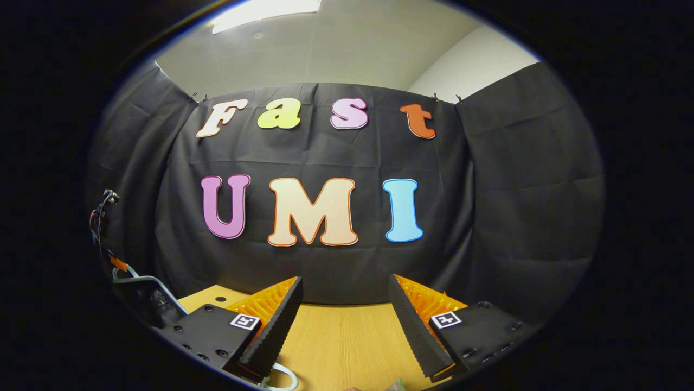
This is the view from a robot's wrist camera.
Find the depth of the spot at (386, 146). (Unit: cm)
78.7 cm
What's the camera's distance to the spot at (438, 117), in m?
0.871 m
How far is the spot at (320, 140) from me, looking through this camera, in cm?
75.6 cm
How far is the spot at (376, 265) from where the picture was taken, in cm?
68.0 cm
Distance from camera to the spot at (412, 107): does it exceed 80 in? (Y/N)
N
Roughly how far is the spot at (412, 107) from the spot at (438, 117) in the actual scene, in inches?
7.6 in
